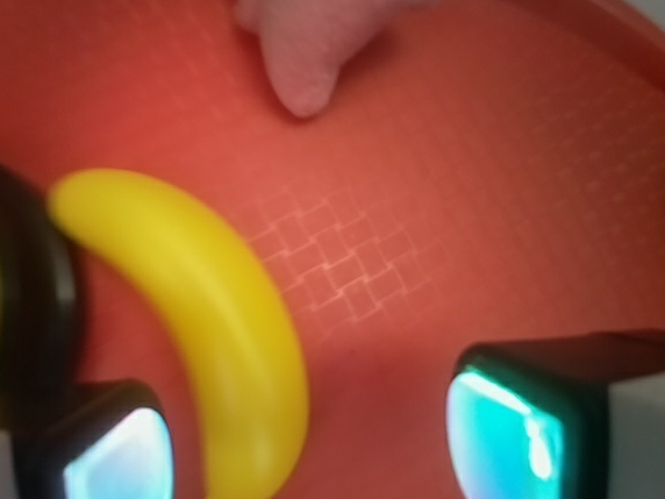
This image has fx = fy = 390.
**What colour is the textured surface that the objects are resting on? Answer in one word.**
Red

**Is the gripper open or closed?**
The gripper is open.

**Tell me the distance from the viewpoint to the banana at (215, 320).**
8.0 cm

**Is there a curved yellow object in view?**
Yes, there is a curved yellow object in view.

